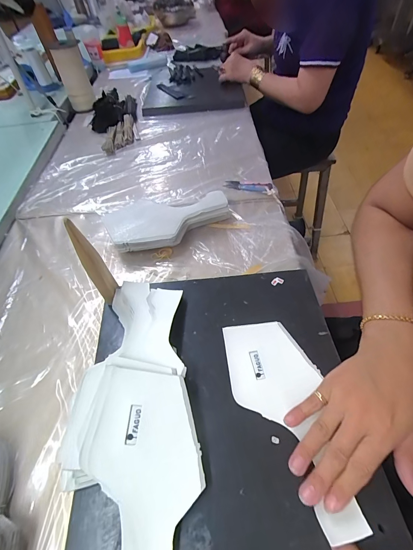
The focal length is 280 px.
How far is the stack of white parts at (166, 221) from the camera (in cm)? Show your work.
Endpoints: (106, 230), (229, 213)
True span ≈ 22.3 cm
Apparent span = √((229 − 106)² + (230 − 213)²) = 124 px
Depth = focal length × true span ÷ apparent span = 280 × 22.3 ÷ 124 = 50.4 cm
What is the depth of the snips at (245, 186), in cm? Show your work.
Endpoints: (224, 185), (272, 188)
True span ≈ 9.8 cm
Apparent span = √((272 − 224)² + (188 − 185)²) = 48 px
Depth = focal length × true span ÷ apparent span = 280 × 9.8 ÷ 48 = 57.2 cm
